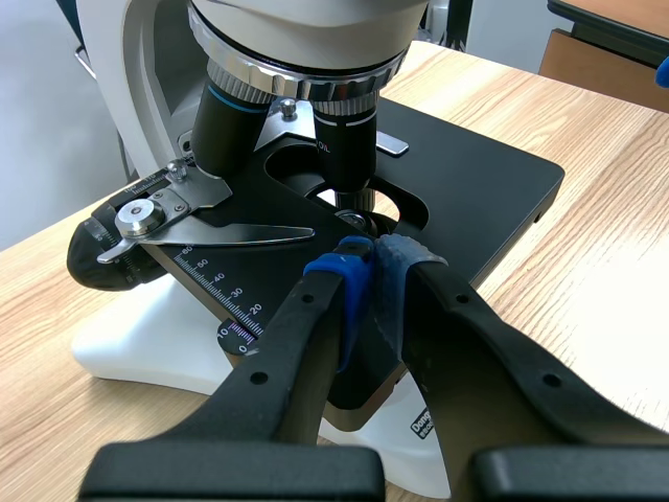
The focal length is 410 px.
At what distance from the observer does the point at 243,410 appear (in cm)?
6.2

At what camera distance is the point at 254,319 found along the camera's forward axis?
0.424 feet

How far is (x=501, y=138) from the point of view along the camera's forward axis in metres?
0.51

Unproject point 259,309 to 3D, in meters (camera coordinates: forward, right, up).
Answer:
(0.132, -0.025, -0.016)

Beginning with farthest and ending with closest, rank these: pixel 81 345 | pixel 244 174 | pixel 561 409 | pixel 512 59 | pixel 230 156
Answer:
pixel 512 59, pixel 81 345, pixel 244 174, pixel 230 156, pixel 561 409

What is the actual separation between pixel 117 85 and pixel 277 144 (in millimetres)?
74

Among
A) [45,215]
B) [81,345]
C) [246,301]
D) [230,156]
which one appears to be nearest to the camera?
[246,301]

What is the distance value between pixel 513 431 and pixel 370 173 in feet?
0.40

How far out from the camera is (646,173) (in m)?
0.45

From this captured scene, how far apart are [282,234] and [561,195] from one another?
385mm

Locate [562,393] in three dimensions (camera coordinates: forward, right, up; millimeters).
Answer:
(64, 35, -21)

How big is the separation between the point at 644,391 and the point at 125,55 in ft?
1.23

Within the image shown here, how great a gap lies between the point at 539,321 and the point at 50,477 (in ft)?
1.24

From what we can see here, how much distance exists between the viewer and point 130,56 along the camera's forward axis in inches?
6.49

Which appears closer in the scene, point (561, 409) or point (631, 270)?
point (561, 409)

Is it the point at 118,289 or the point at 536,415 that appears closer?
the point at 536,415

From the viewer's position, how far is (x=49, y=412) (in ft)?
1.01

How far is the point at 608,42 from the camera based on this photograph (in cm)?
82.4

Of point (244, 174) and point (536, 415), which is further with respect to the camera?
point (244, 174)

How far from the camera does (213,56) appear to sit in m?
0.12

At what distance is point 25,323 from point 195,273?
32.2 centimetres

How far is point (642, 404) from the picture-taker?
0.28 m

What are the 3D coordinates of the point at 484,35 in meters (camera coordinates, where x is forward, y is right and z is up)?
(1.520, 0.546, 0.834)
